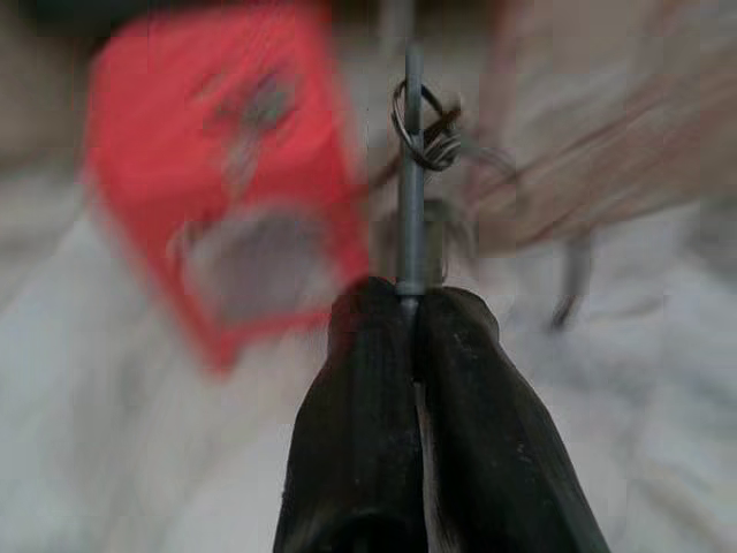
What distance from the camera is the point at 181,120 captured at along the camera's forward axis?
0.484 meters

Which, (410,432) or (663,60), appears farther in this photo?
(663,60)

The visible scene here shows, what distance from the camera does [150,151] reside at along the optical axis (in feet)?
1.536

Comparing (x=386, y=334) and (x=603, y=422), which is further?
(x=603, y=422)

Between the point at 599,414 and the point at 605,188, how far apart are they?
0.402 metres

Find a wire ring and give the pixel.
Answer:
(427,126)

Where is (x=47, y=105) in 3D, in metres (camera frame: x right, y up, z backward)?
(-0.632, 0.336, -0.905)

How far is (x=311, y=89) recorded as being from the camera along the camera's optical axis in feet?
1.609

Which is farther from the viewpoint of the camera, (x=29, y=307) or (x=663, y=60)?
(x=29, y=307)

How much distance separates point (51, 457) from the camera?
2.543 ft

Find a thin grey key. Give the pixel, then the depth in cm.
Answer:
(411, 186), 10.2 cm

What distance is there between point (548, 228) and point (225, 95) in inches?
16.73

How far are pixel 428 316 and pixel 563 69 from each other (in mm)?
389

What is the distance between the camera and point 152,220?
50.9cm

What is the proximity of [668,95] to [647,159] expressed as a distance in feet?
0.317

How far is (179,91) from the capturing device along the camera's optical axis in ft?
1.650

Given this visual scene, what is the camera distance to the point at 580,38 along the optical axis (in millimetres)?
370

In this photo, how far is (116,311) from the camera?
86.5 centimetres

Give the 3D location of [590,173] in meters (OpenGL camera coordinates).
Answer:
(0.248, 0.119, -0.528)
